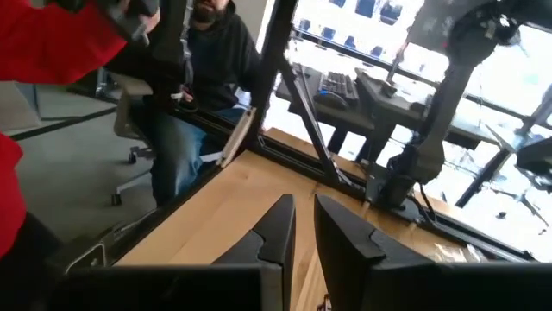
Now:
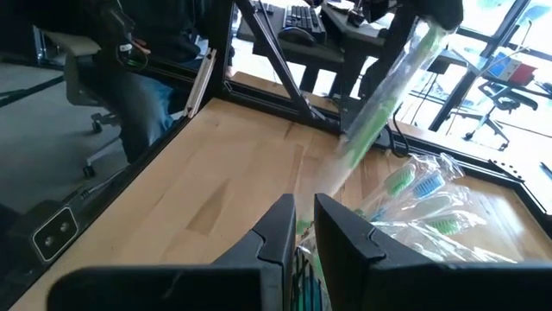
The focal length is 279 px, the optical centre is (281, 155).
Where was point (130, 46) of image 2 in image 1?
[181, 95]
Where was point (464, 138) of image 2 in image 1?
[497, 216]
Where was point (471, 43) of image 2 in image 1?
[505, 119]
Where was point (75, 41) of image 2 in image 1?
[133, 82]
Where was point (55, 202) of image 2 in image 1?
[90, 238]
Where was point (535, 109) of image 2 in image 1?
out of view
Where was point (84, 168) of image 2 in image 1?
[112, 196]
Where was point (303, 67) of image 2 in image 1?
[332, 129]
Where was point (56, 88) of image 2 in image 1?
[106, 118]
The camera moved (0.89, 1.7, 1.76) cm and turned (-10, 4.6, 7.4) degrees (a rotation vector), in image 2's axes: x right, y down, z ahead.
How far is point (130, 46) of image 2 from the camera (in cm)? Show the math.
In image 1: (181, 95)
Lens distortion: small
With the camera's turn undone = (181, 95) rotated by (10, -4.6, -7.4) degrees = (138, 55)
Shift in y = 55 - 46 = 9 px, too small to triangulate
Depth: about 62.8 cm
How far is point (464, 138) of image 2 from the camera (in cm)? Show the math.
In image 1: (497, 216)
Lens distortion: small
With the camera's turn undone = (497, 216) rotated by (10, -4.6, -7.4) degrees = (463, 140)
Shift in y = 140 - 138 = 2 px, too small to triangulate
Depth: about 289.0 cm
